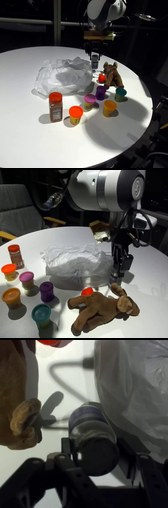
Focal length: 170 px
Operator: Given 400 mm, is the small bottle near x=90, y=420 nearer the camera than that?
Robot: yep
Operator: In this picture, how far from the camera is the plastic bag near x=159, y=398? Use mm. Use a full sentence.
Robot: Measured from the camera, the plastic bag near x=159, y=398 is 223 mm away.
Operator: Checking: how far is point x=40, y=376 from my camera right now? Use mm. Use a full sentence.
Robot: Point x=40, y=376 appears at a camera distance of 224 mm.
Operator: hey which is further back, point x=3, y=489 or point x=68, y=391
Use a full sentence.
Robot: Looking at point x=3, y=489 and point x=68, y=391, the one further back is point x=68, y=391.
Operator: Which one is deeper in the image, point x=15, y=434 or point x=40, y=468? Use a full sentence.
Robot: Ranking point x=40, y=468 and point x=15, y=434 by depth, the farther comes out as point x=15, y=434.
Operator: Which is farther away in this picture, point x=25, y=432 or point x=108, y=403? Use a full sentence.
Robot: When point x=25, y=432 and point x=108, y=403 are compared by camera distance, the farther is point x=108, y=403.
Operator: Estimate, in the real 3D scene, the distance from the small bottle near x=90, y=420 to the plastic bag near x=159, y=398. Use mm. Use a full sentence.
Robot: As the crow flies, the small bottle near x=90, y=420 to the plastic bag near x=159, y=398 is 105 mm.
